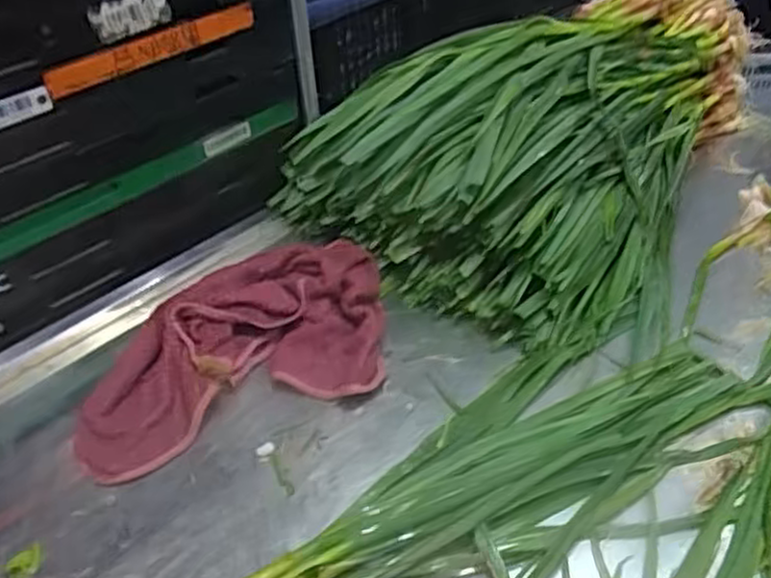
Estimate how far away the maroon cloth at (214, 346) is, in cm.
72.7
